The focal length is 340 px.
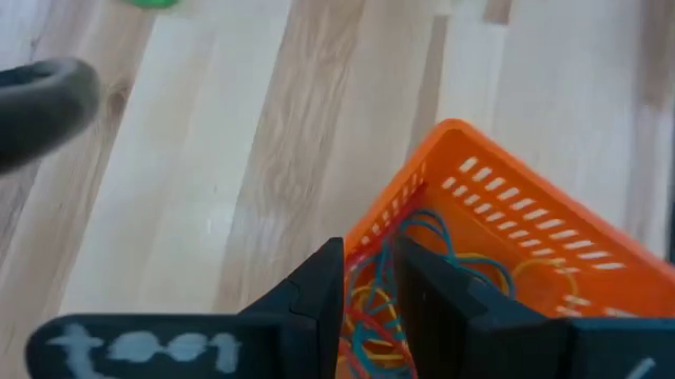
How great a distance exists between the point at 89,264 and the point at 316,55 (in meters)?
0.185

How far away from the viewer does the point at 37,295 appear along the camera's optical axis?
0.198 m

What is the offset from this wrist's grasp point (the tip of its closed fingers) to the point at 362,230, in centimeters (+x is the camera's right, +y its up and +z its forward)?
(-0.1, 0.4, 2.5)

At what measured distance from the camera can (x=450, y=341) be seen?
64 millimetres

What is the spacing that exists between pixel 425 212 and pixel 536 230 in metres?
0.053

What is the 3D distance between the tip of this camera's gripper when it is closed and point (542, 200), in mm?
77

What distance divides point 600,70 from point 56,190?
33.3 cm

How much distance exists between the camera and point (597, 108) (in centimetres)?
19.2

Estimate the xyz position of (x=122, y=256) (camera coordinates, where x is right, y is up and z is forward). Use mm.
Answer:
(-127, -37, 198)

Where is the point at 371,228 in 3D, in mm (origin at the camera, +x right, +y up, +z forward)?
(14, -15, 145)

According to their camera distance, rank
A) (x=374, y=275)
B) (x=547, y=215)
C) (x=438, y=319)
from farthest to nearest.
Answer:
(x=374, y=275)
(x=547, y=215)
(x=438, y=319)

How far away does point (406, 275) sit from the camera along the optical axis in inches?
3.45

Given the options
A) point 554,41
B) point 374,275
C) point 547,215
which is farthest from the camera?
point 554,41

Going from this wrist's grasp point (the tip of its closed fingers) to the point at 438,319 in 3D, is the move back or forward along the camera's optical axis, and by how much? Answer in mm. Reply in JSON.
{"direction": "back", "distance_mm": 40}

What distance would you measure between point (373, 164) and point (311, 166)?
3.6 centimetres

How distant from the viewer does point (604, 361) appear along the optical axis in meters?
0.038

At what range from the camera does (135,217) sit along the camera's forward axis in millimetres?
201

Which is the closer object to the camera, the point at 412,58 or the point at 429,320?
the point at 429,320

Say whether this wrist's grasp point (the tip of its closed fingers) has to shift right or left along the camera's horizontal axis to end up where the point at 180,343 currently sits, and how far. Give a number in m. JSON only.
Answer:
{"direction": "left", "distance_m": 0.027}

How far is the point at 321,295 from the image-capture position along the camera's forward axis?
0.222 feet

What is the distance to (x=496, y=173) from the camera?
0.464 ft

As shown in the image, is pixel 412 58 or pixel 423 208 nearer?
pixel 423 208

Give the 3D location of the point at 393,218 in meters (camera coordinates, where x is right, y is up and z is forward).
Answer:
(0.027, -0.013, 0.173)

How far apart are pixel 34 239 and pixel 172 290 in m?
0.094

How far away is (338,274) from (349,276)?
0.100m

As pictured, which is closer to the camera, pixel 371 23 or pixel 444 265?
pixel 444 265

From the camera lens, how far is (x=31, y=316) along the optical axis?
19.6cm
